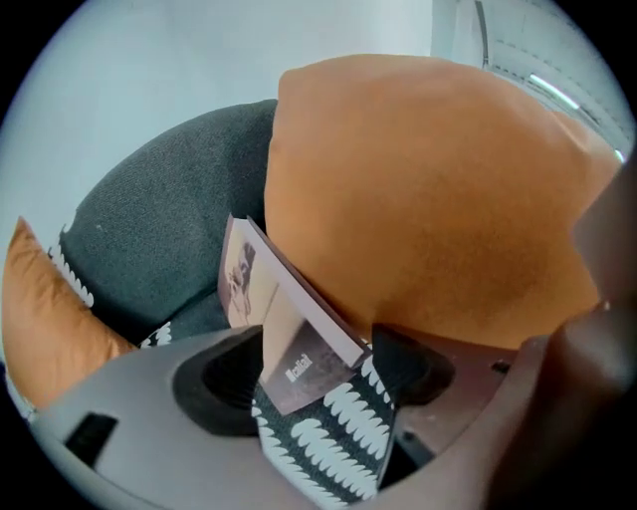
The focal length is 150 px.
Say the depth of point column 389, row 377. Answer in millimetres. 62 mm
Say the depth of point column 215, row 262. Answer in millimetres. 257 mm
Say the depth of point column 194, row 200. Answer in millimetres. 192 mm
